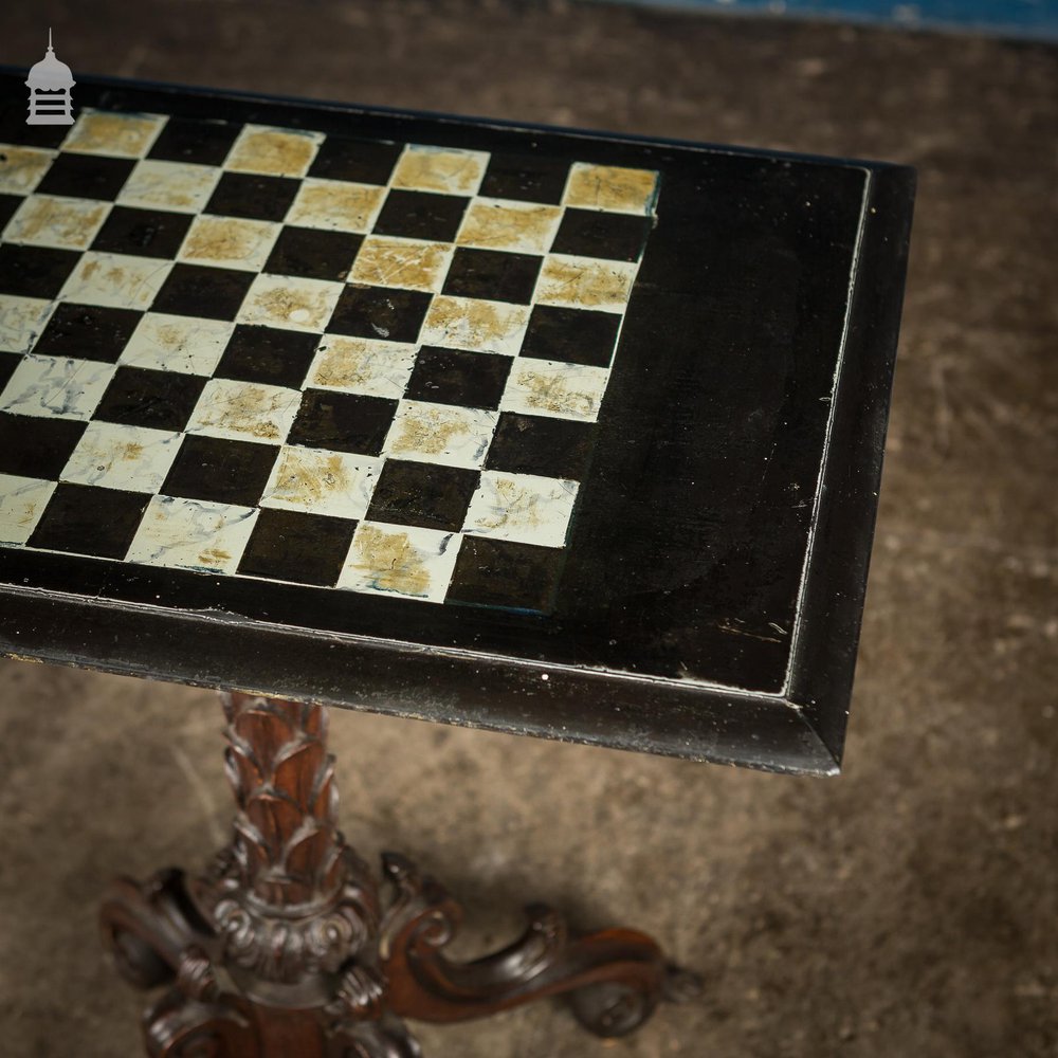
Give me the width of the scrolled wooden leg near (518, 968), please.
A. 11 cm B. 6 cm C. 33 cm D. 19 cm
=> B
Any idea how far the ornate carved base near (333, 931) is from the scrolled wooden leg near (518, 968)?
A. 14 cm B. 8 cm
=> A
